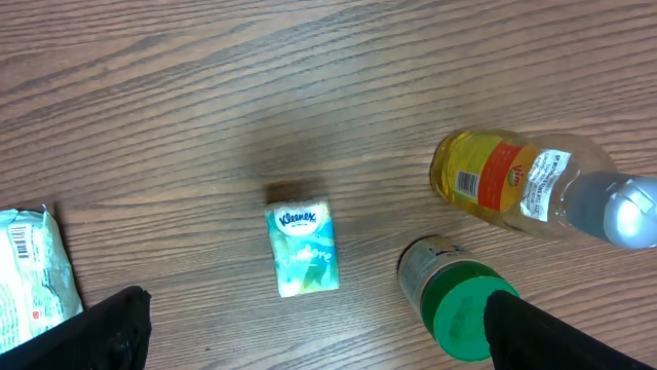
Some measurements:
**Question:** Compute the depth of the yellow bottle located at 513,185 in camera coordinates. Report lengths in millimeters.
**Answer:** approx. 187 millimeters

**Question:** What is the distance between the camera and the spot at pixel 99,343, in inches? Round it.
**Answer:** approx. 3 inches

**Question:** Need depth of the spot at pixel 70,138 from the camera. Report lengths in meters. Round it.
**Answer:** approx. 0.26 meters

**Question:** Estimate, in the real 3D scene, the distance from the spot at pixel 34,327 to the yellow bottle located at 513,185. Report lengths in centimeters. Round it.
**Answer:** approx. 36 centimeters

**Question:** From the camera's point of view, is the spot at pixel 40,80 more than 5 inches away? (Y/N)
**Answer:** Y

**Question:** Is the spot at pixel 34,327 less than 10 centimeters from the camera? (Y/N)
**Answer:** N

